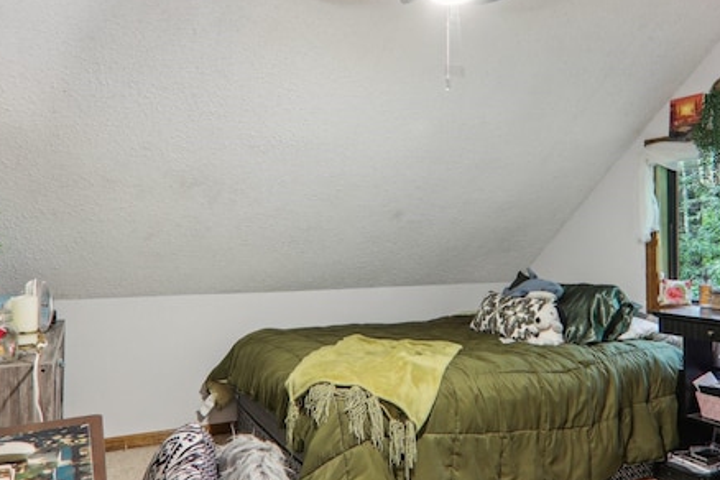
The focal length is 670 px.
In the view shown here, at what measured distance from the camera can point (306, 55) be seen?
3.21 meters

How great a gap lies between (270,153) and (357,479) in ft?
5.95

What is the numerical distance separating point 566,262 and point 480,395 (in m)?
2.35

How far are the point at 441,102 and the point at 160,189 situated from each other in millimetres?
1615

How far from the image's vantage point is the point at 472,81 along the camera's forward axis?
3.61 m

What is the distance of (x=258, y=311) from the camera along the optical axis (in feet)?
15.3

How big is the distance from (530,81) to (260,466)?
3.06m

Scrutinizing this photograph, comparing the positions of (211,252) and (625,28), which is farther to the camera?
(211,252)

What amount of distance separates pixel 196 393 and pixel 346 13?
2.67 metres

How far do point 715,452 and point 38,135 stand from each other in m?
3.70

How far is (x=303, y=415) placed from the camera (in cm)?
289

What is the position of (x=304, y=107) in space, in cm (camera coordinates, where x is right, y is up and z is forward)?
(-28, 68, 348)

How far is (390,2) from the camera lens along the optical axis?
3075 millimetres

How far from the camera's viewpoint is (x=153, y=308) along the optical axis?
14.3ft

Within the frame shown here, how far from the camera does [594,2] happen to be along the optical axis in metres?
3.31

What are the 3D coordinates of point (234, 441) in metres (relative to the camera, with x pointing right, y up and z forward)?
(-0.25, -0.40, 1.33)

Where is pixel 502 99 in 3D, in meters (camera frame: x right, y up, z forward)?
(0.81, 0.80, 3.77)

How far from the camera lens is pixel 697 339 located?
132 inches

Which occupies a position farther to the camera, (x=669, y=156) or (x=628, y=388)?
(x=669, y=156)

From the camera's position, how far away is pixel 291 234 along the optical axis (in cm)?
428
